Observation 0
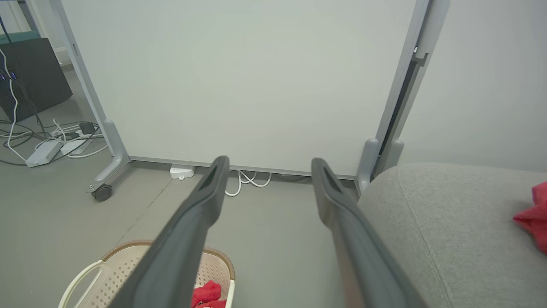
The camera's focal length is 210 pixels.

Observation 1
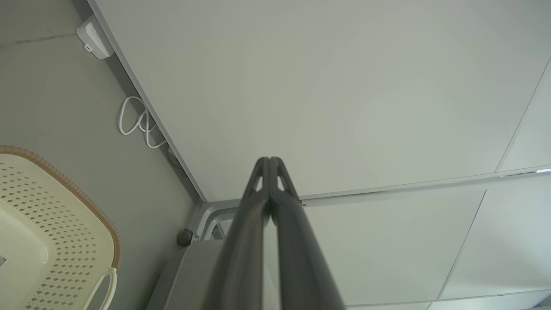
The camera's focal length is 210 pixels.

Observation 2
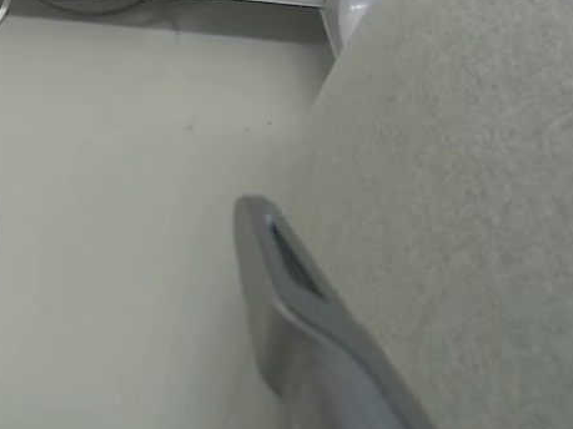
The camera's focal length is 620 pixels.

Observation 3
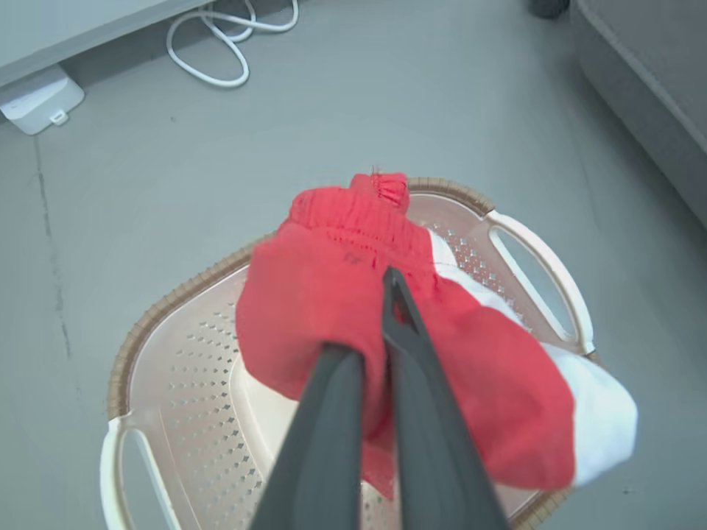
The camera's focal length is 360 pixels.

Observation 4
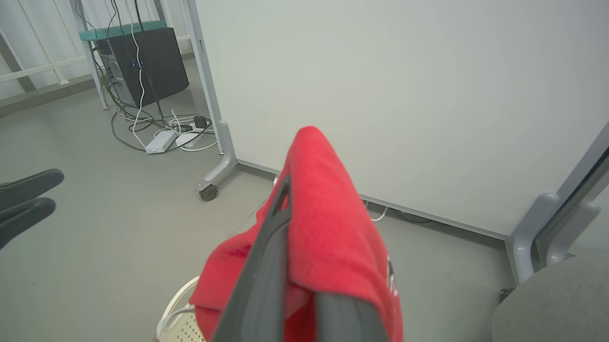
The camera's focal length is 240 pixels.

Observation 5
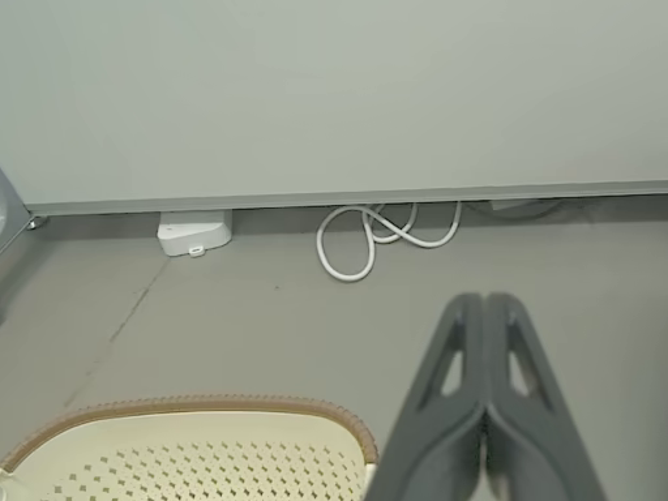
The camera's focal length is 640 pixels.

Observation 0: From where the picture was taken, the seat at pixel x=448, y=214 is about twenty-eight centimetres away.
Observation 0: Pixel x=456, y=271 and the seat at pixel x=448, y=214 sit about nine centimetres from each other.
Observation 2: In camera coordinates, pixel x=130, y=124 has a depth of fifty-five centimetres.
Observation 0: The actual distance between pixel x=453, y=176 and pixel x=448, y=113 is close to thirty-five centimetres.
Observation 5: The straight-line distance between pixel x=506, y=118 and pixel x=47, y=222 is seventy-four centimetres.
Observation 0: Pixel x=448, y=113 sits fifty-nine centimetres from the camera.
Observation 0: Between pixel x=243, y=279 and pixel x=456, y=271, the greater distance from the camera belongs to pixel x=243, y=279.
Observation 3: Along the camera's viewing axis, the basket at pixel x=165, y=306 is twenty-five centimetres out.
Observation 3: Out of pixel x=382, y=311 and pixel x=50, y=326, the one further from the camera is pixel x=50, y=326.
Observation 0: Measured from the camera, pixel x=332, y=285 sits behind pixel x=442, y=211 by twenty-four centimetres.
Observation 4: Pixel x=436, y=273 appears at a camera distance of sixty-one centimetres.
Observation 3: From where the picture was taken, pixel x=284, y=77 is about forty-nine centimetres away.
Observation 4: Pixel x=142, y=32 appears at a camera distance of one hundred forty-four centimetres.
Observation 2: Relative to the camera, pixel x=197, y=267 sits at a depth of forty-eight centimetres.
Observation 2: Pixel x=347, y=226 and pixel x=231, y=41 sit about forty-three centimetres from each other.
